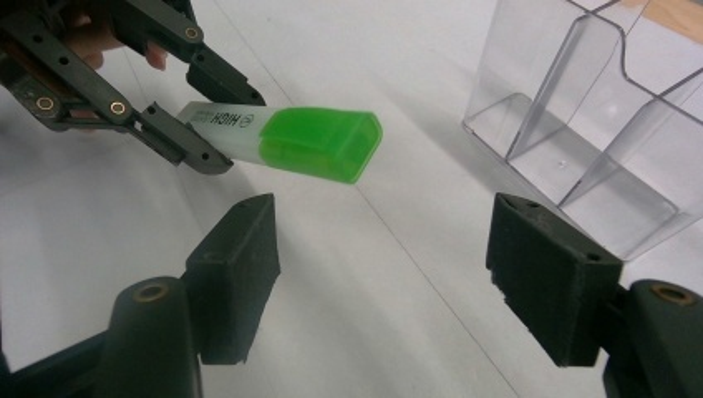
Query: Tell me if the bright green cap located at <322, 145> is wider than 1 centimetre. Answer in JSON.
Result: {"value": true}
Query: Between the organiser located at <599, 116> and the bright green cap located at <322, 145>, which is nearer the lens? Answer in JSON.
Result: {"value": "bright green cap"}
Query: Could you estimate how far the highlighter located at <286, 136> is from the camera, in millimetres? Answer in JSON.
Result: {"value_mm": 126}
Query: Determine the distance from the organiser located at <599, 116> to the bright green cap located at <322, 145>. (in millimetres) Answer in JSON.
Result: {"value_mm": 128}
